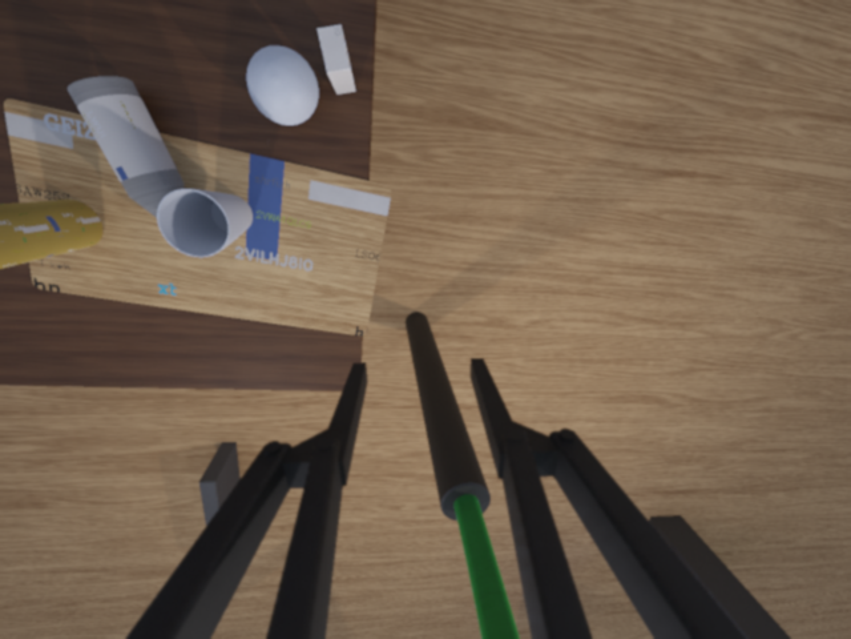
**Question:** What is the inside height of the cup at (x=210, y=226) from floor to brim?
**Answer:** Roughly 92 mm.

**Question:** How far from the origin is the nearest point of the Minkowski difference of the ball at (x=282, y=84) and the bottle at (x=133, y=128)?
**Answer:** Roughly 106 mm.

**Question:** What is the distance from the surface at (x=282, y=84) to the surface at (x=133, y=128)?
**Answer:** Roughly 153 mm.

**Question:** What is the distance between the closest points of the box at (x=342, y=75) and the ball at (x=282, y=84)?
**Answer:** Roughly 16 mm.

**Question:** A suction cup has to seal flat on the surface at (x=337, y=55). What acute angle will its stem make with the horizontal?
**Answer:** Roughly 90 deg.

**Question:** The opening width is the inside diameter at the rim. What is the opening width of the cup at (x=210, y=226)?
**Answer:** Roughly 60 mm.

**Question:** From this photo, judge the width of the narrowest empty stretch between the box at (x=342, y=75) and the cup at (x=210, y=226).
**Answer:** Roughly 152 mm.

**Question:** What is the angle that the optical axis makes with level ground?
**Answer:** Roughly 67 deg.

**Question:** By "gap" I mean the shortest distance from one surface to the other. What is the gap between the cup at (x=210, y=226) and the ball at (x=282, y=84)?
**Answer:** Roughly 90 mm.

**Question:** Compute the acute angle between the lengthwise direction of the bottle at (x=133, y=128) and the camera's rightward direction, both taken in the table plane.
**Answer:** Roughly 75 deg.

